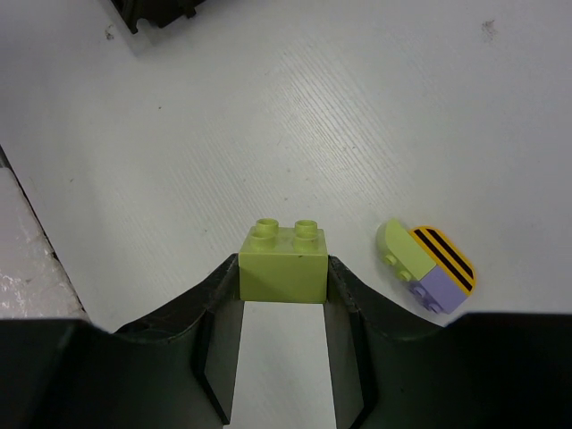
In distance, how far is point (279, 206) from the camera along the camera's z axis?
0.300 meters

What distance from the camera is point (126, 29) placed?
33.4 cm

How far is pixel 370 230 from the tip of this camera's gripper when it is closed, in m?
0.162

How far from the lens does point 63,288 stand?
0.971 feet

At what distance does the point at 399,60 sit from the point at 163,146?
0.227 meters

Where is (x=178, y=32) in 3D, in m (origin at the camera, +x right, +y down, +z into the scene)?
(-0.099, -0.171, 0.331)

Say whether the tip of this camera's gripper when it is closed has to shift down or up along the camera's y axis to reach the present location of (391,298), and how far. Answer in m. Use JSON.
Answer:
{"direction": "down", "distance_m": 0.049}

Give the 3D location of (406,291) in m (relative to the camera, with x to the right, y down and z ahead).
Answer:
(0.100, 0.064, 0.284)

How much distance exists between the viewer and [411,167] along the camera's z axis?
301 millimetres

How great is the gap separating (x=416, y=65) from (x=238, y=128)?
0.171 metres

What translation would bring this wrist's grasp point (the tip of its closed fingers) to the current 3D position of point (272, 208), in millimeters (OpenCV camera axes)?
(-9, -24, 151)

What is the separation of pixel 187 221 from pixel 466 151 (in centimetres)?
24.7

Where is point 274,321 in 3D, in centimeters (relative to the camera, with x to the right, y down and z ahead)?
(-0.7, 8.8, 28.4)

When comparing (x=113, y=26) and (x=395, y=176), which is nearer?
(x=395, y=176)

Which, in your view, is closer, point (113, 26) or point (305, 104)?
point (305, 104)

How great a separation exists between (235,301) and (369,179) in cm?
20.8

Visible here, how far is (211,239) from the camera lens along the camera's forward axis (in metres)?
0.298

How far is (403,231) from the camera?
26.1cm

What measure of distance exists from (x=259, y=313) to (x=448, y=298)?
0.143 meters

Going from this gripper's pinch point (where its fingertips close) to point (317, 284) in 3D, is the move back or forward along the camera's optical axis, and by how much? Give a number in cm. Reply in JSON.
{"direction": "back", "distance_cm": 2.3}

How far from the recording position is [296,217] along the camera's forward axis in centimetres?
29.8

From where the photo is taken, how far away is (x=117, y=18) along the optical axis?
337 millimetres

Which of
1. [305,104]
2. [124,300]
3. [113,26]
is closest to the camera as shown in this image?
[124,300]

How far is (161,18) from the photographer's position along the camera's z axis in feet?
1.054

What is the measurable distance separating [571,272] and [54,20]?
1.695ft

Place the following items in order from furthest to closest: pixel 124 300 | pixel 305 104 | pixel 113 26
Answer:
1. pixel 113 26
2. pixel 305 104
3. pixel 124 300
